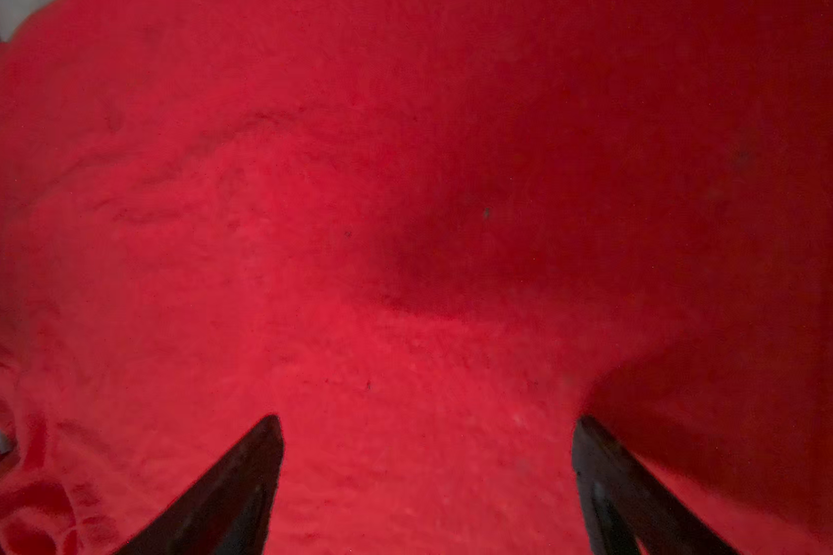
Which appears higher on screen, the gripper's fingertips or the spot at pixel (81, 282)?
the spot at pixel (81, 282)
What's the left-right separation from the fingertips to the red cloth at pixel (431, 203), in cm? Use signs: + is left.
-0.3
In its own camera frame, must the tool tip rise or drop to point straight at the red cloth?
up
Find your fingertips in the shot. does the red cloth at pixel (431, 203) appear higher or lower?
higher
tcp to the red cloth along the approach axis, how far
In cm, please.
4.1
